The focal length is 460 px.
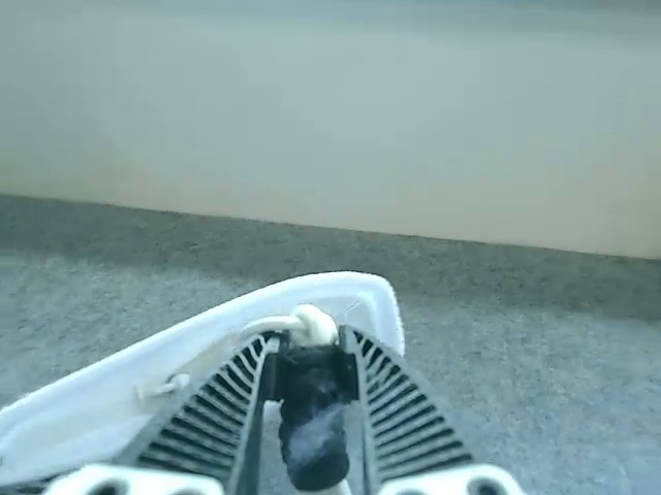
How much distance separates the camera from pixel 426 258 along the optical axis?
0.474 m

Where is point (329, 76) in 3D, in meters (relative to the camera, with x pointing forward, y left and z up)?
(0.435, 0.012, 0.160)

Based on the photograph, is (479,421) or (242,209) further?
(242,209)

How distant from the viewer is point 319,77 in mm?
437

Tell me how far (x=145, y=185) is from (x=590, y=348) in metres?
0.473

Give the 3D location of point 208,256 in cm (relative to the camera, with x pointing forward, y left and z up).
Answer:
(46.7, 13.5, -0.8)

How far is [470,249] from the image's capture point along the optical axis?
0.492 meters

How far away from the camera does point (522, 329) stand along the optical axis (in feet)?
1.288

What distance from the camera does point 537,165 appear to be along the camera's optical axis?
0.451 meters

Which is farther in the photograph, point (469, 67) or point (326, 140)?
point (326, 140)

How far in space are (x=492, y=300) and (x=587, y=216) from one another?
0.477ft

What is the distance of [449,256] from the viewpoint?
479 millimetres

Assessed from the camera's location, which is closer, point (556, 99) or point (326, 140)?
point (556, 99)

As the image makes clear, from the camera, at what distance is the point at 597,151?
0.435 metres

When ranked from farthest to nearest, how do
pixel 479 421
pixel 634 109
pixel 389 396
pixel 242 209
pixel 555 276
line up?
pixel 242 209
pixel 555 276
pixel 634 109
pixel 479 421
pixel 389 396

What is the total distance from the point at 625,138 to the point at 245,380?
1.461 ft

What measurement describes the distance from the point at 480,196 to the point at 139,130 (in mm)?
362

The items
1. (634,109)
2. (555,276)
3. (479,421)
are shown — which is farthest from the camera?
(555,276)

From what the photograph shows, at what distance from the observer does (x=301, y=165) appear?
487mm

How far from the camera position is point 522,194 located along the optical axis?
1.539 feet

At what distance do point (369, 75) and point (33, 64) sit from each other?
34.3cm

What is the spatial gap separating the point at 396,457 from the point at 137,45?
1.570 ft

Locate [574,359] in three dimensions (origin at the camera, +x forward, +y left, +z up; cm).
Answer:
(36.6, -18.2, -8.7)
